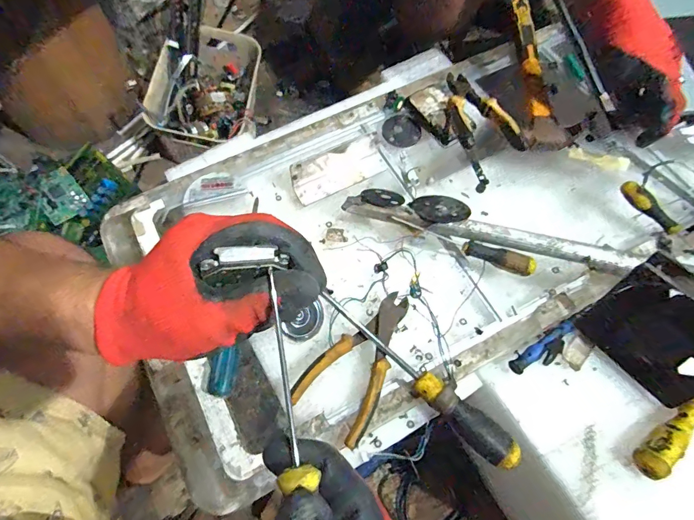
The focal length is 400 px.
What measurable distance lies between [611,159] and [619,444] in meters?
0.377

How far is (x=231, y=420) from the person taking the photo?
418mm

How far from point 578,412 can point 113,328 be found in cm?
46.0

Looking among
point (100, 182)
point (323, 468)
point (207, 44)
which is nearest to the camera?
point (323, 468)

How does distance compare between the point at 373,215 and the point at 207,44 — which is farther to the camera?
the point at 207,44

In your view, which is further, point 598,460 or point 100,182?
point 100,182

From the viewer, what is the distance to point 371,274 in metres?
0.489

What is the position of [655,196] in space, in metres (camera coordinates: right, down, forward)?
(0.409, -0.085, 0.549)

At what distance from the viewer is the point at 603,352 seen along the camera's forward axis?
0.469 meters

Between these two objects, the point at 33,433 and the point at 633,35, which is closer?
the point at 33,433

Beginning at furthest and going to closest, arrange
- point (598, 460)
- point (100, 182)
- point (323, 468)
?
1. point (100, 182)
2. point (598, 460)
3. point (323, 468)

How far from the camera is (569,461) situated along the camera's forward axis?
0.418 m

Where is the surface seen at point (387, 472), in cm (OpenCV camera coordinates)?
(6.6, 35.4, 66.5)

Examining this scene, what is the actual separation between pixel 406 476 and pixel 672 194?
0.566 meters

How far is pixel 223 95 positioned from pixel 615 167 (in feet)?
2.347

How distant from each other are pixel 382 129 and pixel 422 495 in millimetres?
577

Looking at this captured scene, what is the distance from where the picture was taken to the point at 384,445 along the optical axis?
42.9cm

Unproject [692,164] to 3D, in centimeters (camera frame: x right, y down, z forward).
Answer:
(48.0, -13.4, 57.8)

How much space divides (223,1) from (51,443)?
3.941 ft

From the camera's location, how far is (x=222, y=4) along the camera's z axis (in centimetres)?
111.3

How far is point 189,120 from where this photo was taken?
0.822 m

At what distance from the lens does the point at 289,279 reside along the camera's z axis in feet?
0.693

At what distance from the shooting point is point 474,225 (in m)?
0.484
